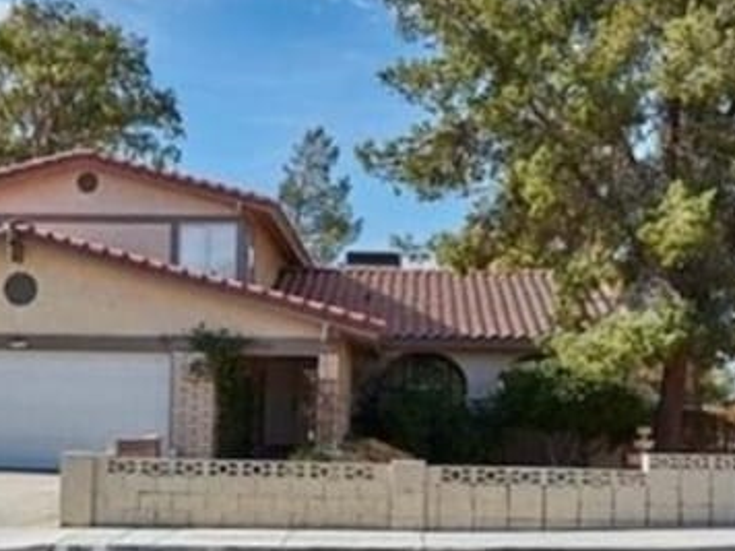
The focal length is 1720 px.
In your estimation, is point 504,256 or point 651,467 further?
point 504,256

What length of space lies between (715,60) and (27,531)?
48.9ft

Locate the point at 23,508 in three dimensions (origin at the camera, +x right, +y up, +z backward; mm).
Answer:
(-4176, -2831, -20892)

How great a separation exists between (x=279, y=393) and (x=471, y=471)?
37.0 feet

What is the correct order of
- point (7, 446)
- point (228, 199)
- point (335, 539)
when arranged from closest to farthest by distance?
point (335, 539) < point (7, 446) < point (228, 199)

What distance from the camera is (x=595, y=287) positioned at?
29.9 metres

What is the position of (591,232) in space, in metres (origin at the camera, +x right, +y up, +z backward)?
(3.85, 0.75, -29.66)

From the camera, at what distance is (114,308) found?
2664cm

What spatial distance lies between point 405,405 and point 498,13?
6.98m

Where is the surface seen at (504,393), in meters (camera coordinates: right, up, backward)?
(2.27, -1.94, -28.58)

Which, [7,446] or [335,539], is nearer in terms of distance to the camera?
[335,539]

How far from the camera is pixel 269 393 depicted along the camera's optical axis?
3025 centimetres

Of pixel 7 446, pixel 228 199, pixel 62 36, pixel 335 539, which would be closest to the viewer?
pixel 335 539

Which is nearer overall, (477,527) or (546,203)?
(477,527)

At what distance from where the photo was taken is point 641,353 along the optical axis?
89.5 ft

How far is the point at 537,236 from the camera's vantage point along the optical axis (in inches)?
1201

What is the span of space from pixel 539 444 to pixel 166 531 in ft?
35.2

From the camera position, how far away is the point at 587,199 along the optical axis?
97.0 feet

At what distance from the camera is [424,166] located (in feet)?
104

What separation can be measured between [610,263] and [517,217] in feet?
9.06

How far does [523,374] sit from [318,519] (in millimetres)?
9523

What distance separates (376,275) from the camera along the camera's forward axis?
35.7 metres

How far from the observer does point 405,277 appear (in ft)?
116
